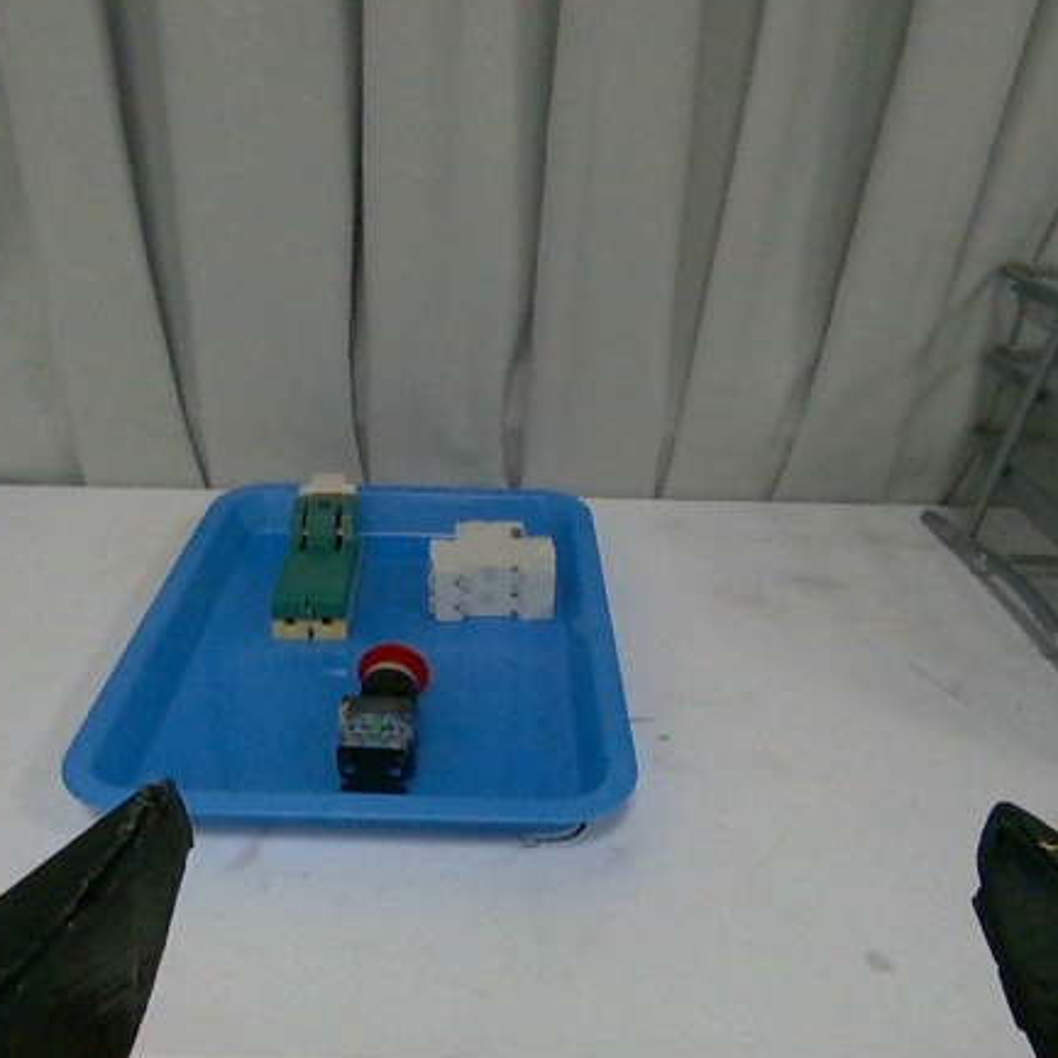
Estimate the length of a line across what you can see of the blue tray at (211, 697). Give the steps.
True span ≈ 26.5 cm
Opposite edges: (129, 644), (620, 670)
Span in the image = √((620 - 129)² + (670 - 644)²) = 492 px
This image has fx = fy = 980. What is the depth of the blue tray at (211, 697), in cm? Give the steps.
Distance from the camera = focal length × true span / span in the image = 980 × 26.5 / 492 = 52.8 cm
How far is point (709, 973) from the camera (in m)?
0.39
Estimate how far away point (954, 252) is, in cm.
63.3
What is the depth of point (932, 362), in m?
0.68
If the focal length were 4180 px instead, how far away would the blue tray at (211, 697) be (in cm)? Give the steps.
Distance from the camera = focal length × true span / span in the image = 4180 × 26.5 / 492 = 225.1 cm
